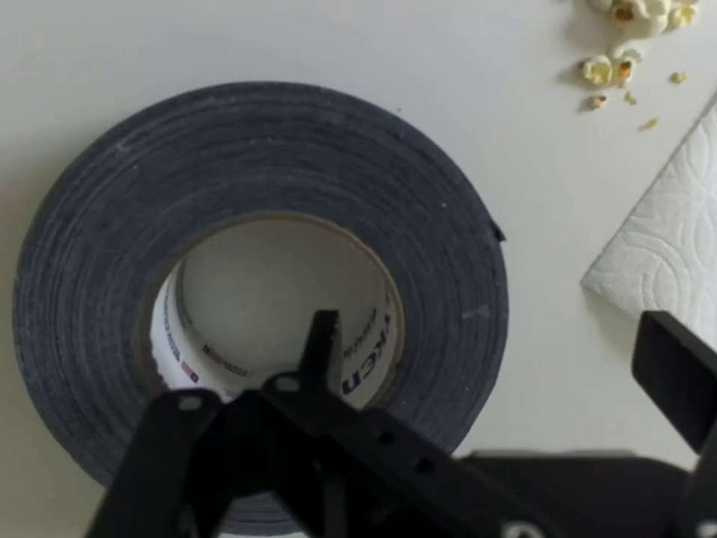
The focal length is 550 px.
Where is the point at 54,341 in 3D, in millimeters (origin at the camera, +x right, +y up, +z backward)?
(-90, -21, -166)

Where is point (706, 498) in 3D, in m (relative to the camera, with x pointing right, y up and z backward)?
(0.047, -0.031, -0.073)

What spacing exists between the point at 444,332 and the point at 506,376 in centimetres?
7.8

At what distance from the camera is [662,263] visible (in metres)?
0.225

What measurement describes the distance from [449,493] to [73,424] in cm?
14.3

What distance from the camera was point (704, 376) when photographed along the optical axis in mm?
123

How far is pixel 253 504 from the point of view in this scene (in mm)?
188

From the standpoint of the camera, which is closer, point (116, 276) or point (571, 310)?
point (116, 276)

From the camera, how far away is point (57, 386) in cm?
17.1

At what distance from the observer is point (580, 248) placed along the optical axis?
224 millimetres

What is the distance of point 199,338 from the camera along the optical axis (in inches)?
8.66

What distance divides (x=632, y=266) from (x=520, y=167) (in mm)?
66

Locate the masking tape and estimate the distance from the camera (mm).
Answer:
[265,161], 155 mm

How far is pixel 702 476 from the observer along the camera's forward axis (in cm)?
7.8

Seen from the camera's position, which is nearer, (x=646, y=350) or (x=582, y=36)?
(x=646, y=350)

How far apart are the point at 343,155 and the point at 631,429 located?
7.73 inches

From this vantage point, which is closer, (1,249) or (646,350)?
(646,350)

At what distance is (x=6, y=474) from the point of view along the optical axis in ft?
0.757
